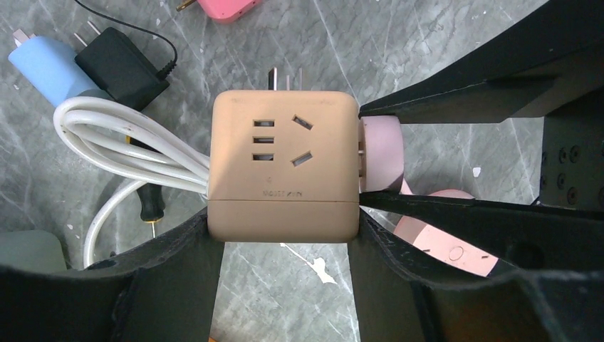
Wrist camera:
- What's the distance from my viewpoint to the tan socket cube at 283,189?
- Roughly 0.111 m.
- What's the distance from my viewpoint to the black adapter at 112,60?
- Roughly 0.212 m.
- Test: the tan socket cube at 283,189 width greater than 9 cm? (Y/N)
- N.
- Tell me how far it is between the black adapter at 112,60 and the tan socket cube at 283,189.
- Roughly 0.182 m.
